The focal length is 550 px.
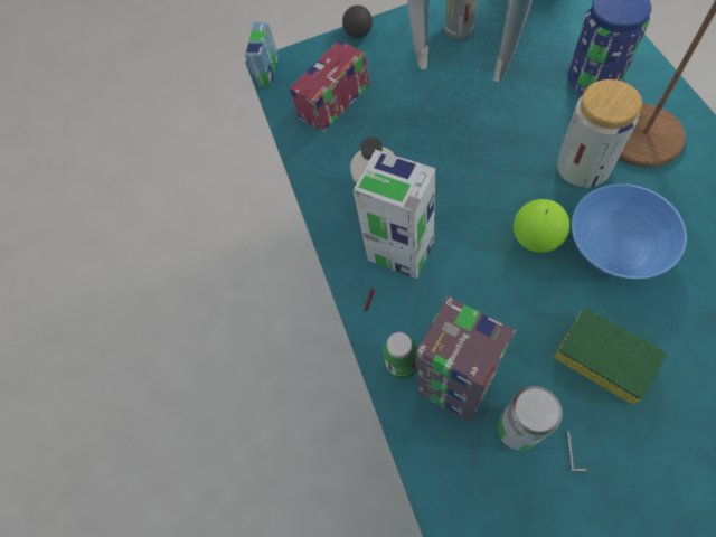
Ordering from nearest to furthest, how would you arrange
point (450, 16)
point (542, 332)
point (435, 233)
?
1. point (542, 332)
2. point (435, 233)
3. point (450, 16)

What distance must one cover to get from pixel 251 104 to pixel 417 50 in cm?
124.6

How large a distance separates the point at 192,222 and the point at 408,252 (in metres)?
1.095

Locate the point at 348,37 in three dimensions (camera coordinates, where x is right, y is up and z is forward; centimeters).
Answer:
(-1.8, 44.0, 104.1)

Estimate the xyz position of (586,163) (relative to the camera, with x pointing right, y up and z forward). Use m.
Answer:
(0.331, 0.151, 0.791)

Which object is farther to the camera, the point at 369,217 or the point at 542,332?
the point at 542,332

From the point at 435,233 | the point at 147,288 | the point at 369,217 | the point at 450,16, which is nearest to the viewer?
the point at 369,217

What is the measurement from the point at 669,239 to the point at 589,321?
17.7 centimetres

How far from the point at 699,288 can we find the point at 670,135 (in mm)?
252

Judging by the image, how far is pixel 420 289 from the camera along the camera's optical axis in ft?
2.642

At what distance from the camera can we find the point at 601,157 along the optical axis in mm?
771

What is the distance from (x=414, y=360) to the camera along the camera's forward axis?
0.703 m

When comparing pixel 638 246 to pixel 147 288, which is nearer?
pixel 638 246

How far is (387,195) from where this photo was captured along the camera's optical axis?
25.66 inches

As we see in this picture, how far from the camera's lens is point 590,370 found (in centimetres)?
70.1

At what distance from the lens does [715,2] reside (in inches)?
25.45

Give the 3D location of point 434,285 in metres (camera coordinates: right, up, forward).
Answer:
(0.113, -0.026, 0.805)

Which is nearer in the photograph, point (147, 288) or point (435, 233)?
point (435, 233)

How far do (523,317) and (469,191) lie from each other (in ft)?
0.723

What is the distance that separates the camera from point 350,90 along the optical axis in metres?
0.945

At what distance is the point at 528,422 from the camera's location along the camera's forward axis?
1.910 ft

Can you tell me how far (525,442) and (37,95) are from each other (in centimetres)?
208.0

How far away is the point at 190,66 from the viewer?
1.954 meters
